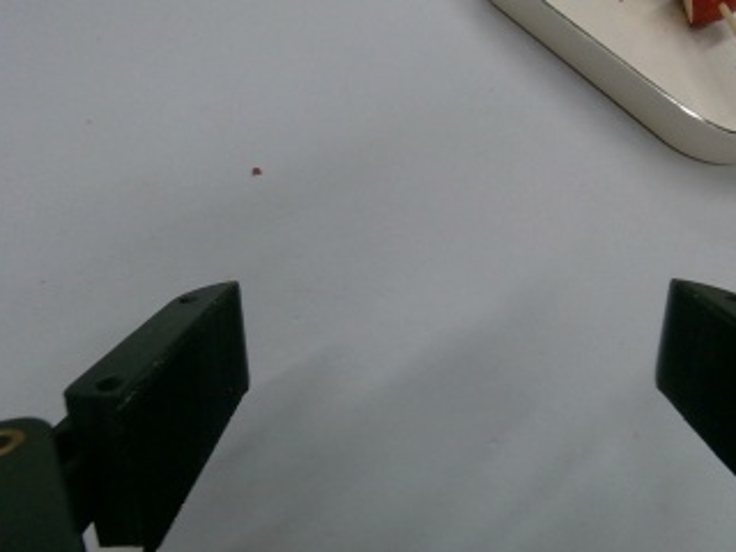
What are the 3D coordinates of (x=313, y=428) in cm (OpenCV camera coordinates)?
(-1.2, 3.5, 11.6)

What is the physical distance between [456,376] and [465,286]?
1.03 inches

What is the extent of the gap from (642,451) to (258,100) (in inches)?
6.09

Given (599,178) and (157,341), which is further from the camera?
(599,178)

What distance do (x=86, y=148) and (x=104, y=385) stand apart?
0.118m

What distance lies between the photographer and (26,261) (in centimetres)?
13.5

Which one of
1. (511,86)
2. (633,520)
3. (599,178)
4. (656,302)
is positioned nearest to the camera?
(633,520)

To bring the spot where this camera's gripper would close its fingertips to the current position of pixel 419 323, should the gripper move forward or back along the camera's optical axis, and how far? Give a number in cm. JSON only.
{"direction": "forward", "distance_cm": 1.8}

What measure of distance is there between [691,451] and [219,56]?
190 millimetres

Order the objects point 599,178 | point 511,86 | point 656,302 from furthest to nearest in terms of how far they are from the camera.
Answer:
point 511,86, point 599,178, point 656,302

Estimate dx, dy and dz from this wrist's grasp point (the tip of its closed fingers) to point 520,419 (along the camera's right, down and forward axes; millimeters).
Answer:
(20, 27, 6)

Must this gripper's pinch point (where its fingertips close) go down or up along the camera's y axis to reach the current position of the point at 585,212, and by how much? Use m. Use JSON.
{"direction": "up", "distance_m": 0.027}

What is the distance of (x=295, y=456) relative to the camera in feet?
0.370

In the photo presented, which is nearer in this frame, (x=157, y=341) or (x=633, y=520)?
(x=157, y=341)

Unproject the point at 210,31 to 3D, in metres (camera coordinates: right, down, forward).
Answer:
(-0.058, -0.090, 0.187)

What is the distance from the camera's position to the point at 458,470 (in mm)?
113

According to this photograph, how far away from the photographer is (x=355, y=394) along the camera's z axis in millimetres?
121

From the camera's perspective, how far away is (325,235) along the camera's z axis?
14.4cm

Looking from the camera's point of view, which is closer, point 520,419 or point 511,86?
point 520,419

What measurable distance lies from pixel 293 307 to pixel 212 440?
52 mm

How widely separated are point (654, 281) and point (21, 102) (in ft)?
0.665

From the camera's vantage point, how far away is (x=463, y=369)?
4.92 inches

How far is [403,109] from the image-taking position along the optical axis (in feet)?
0.563

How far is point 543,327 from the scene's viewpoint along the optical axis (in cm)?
13.2

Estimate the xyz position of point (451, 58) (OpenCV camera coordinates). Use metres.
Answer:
(0.032, -0.082, 0.187)

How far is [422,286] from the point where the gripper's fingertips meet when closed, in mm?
25

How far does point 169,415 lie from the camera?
0.231 ft
